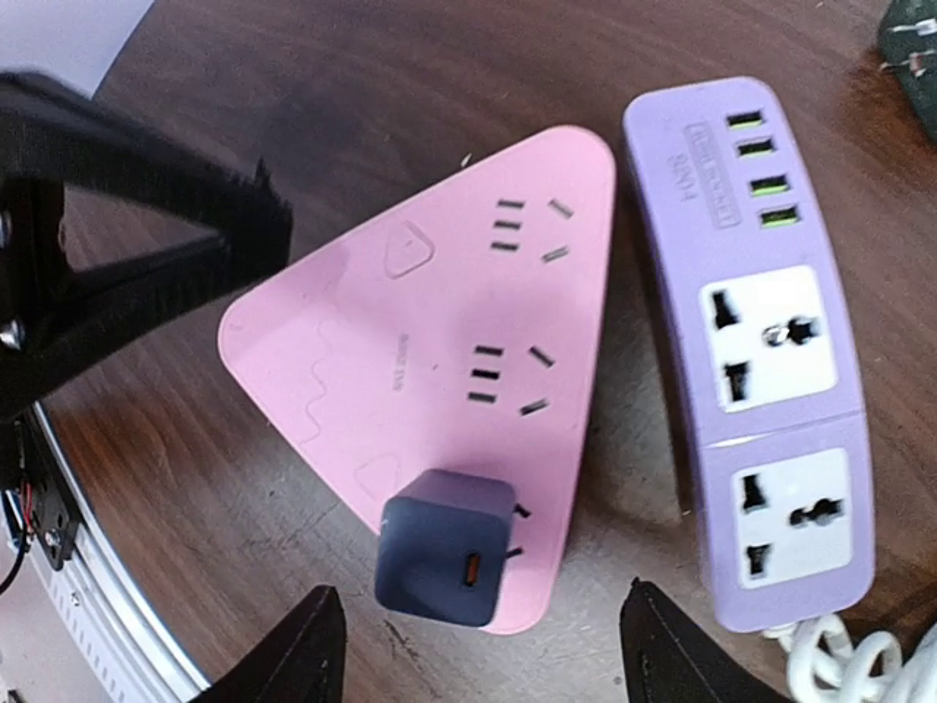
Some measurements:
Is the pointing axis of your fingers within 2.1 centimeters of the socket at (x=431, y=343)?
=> no
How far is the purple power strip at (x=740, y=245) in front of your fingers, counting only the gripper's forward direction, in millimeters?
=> Roughly 57 millimeters ahead of the tips.
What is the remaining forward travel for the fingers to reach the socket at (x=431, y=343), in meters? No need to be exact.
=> It's 0.06 meters.
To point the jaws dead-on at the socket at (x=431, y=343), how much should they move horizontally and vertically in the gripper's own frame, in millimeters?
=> The sideways and vertical offset from the gripper's axis to the socket at (x=431, y=343) is 14 millimeters left and 34 millimeters up.
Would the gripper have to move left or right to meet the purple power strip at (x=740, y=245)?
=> Pretty sure it's right.
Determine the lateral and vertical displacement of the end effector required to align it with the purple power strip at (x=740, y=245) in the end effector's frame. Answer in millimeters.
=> The gripper should go 69 millimeters right and 65 millimeters up.
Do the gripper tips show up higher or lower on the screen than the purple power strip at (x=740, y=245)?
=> The gripper tips are lower in the picture.
